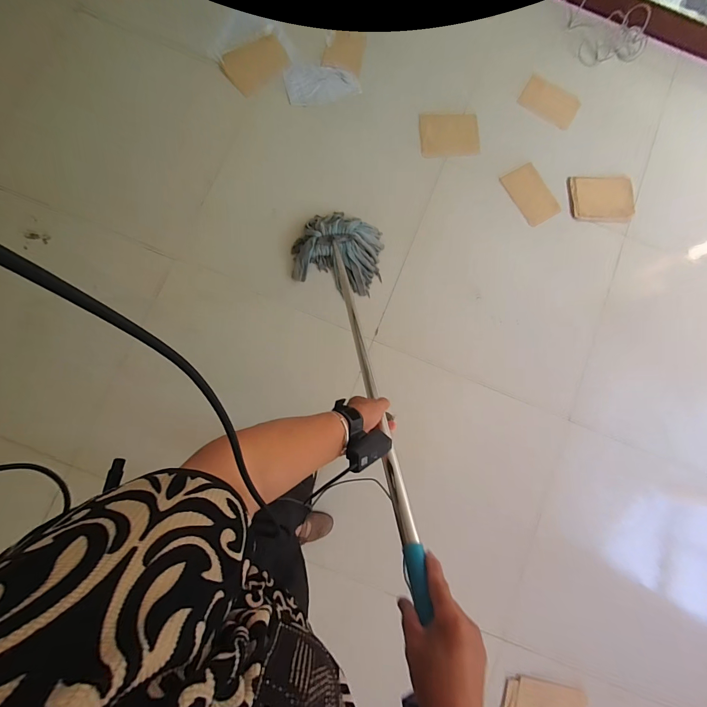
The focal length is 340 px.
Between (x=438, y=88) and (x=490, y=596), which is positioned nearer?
(x=490, y=596)

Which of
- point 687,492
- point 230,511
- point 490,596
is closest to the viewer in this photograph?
point 230,511

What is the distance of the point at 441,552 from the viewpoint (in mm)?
1157

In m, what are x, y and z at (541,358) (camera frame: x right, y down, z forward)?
(0.716, 0.020, 1.290)

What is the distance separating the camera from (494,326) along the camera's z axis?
4.364 ft

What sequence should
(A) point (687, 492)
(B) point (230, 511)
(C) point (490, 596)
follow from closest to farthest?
(B) point (230, 511) < (C) point (490, 596) < (A) point (687, 492)

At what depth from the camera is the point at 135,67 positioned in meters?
1.465

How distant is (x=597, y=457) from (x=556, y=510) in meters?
0.292

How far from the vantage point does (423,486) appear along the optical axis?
121.3cm

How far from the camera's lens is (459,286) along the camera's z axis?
136.9 cm

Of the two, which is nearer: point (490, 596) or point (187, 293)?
point (490, 596)

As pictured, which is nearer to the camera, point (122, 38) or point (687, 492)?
point (687, 492)

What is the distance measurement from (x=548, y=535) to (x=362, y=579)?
69.9 cm

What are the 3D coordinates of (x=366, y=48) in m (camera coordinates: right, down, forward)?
(0.053, -1.283, 1.426)

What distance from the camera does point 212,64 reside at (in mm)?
1455

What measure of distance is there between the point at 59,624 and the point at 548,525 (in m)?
1.479

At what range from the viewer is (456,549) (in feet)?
3.826

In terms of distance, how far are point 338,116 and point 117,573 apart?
171.3cm

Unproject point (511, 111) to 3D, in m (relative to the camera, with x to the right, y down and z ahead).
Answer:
(0.655, -1.006, 1.408)

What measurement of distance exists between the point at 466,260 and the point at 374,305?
39.9 centimetres

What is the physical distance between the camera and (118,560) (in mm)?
143

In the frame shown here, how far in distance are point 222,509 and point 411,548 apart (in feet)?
0.953

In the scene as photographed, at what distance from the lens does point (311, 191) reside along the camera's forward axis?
1431 mm
